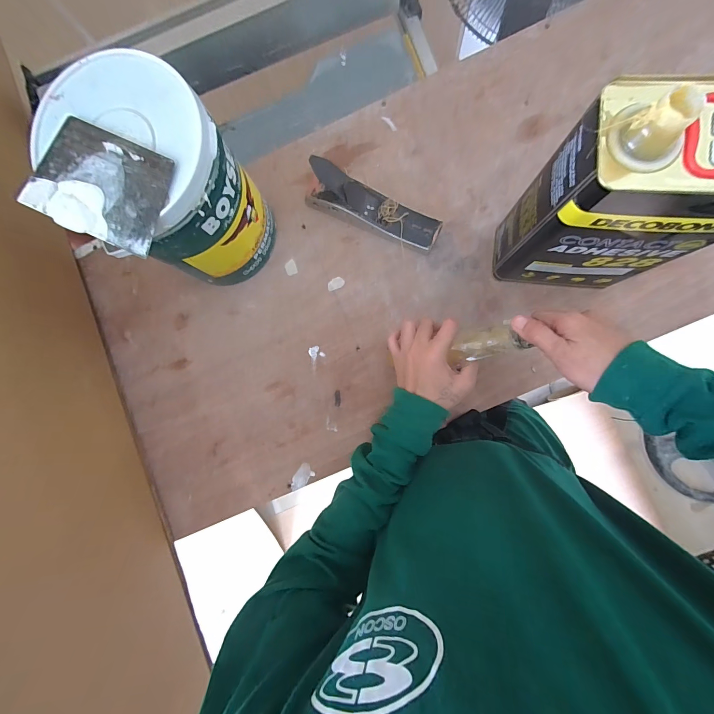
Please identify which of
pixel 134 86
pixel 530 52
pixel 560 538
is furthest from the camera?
pixel 530 52

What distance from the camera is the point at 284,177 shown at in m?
0.517

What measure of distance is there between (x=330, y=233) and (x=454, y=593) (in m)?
0.467

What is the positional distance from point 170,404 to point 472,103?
0.657 metres

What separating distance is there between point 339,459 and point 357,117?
0.527m

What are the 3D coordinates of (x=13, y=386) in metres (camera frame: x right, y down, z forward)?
(-0.396, 0.034, 0.381)

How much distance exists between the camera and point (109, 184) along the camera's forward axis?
308 millimetres

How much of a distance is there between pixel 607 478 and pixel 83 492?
4.847ft

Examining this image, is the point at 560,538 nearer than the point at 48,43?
Yes

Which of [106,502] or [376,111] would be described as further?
[376,111]

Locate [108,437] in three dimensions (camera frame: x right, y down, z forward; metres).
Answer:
(-0.351, 0.114, 0.467)

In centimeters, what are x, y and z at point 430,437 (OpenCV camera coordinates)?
(8.9, 9.7, 39.9)

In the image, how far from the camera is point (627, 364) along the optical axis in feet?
0.903

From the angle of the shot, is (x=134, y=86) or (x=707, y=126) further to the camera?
(x=134, y=86)

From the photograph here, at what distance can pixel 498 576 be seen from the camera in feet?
0.700

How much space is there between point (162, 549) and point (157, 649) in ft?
0.365

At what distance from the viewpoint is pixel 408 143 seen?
1.647 feet

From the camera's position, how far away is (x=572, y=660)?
160mm

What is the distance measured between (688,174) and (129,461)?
0.687 m

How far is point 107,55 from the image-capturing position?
30.8 centimetres

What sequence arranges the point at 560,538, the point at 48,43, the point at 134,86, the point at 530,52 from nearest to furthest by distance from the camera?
1. the point at 560,538
2. the point at 134,86
3. the point at 530,52
4. the point at 48,43

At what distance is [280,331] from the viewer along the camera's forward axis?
51.0 cm

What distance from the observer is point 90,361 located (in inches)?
19.40
